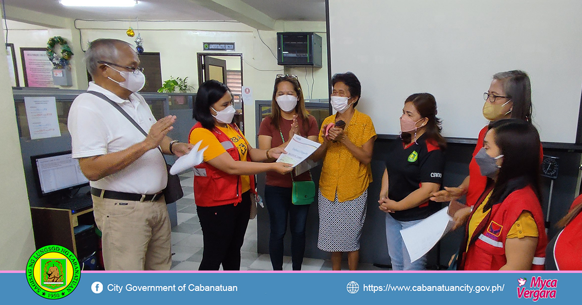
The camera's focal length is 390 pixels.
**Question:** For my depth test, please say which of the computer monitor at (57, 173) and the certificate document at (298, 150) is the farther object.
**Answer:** computer monitor

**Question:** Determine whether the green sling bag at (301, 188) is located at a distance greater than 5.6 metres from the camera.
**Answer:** No.

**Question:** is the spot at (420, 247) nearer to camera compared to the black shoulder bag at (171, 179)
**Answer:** Yes.

